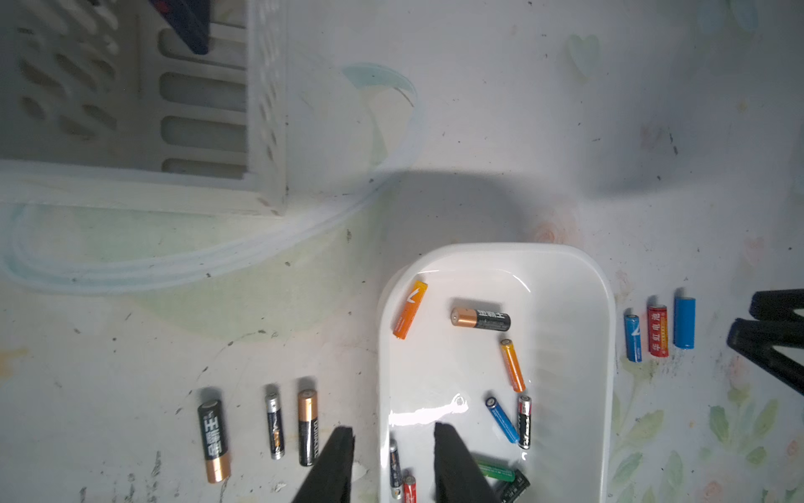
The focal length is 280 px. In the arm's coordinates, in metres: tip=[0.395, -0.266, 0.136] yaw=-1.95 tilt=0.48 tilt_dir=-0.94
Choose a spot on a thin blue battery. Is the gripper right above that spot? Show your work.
Thin blue battery: pixel (632, 320)
Spot straight below the gripper: (350, 328)
Offset right in the image: about 0.267 m
Offset up in the image: about -0.008 m, after correcting for the viewing angle (in raw pixels, the point is above the landing spot)
Image right, in the arm's axes = (cos(yaw), sin(yaw)) = (cos(-1.95), sin(-1.95)) = (-0.370, -0.929)
Image up, in the arm's axes = (-sin(yaw), cos(yaw)) = (0.929, -0.370)
Move = offset right * image right + offset up * image up = 0.267 * (-0.370, -0.929) + (-0.008) * (0.929, -0.370) = (-0.106, -0.245) m
Goal = tip + move = (0.395, -0.266) + (-0.106, -0.245) = (0.289, -0.511) m
Distance to move = sqrt((-0.106)^2 + (-0.245)^2) = 0.267 m
Lined up (within 0.02 m)? 0.267 >= 0.02, so no
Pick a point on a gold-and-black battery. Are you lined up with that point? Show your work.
Gold-and-black battery: pixel (210, 411)
Spot straight below the gripper: (350, 328)
Offset right in the image: about -0.093 m
Offset up in the image: about -0.042 m
Image right, in the arm's axes = (cos(yaw), sin(yaw)) = (cos(-1.95), sin(-1.95)) = (-0.370, -0.929)
Image up, in the arm's axes = (-sin(yaw), cos(yaw)) = (0.929, -0.370)
Move = offset right * image right + offset up * image up = -0.093 * (-0.370, -0.929) + (-0.042) * (0.929, -0.370) = (-0.005, 0.102) m
Goal = tip + move = (0.395, -0.266) + (-0.005, 0.102) = (0.390, -0.164) m
Distance to move = sqrt((-0.005)^2 + 0.102^2) = 0.102 m
Lined up (within 0.02 m)? 0.102 >= 0.02, so no
